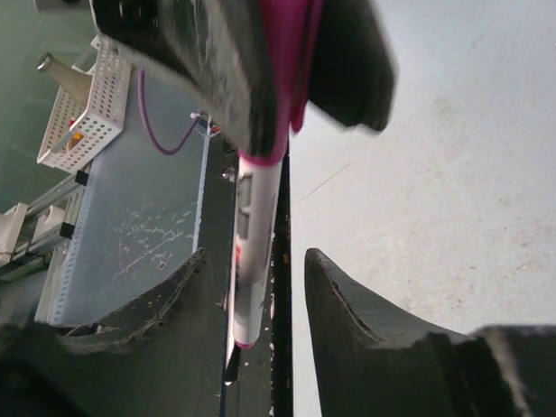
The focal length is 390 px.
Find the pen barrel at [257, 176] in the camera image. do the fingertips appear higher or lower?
lower

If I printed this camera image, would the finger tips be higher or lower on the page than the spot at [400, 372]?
higher

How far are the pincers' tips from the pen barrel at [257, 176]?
around 0.071 metres

